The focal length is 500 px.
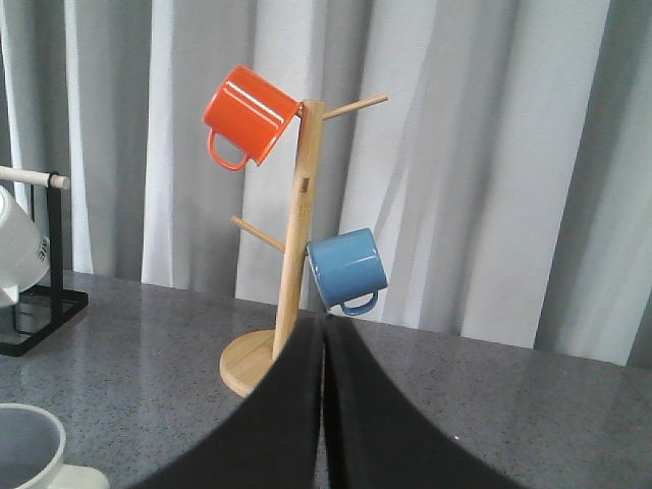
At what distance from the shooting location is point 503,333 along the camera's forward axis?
0.679m

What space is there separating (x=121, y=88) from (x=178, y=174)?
0.135 metres

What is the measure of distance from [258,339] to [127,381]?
14.7 cm

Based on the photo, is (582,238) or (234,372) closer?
(234,372)

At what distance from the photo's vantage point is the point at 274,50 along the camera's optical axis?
599 millimetres

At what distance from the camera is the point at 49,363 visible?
513 millimetres

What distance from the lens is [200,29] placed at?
608 millimetres

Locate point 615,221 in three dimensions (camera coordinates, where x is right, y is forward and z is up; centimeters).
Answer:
(35.6, 61.5, 1.3)

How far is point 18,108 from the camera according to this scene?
2.109ft

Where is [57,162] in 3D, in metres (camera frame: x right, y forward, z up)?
(-0.367, 0.700, 0.097)

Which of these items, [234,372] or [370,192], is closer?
[234,372]

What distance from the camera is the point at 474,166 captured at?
0.641 meters

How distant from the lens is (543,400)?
56.6 cm

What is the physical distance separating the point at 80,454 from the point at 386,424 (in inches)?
16.56

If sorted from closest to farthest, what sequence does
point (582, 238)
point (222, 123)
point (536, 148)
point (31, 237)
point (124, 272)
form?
point (222, 123) < point (31, 237) < point (536, 148) < point (582, 238) < point (124, 272)

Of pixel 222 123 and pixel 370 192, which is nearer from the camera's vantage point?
pixel 222 123

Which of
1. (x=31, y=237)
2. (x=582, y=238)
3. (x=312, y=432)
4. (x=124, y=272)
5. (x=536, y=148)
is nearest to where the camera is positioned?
(x=312, y=432)

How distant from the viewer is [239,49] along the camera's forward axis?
2.052 ft

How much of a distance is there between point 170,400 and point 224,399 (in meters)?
0.051

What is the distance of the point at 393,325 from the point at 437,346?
6.8 centimetres

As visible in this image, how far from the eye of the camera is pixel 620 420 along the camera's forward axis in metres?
0.552

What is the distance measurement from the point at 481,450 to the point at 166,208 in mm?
475

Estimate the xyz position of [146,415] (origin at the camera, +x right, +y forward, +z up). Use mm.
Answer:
(-161, 461, -166)
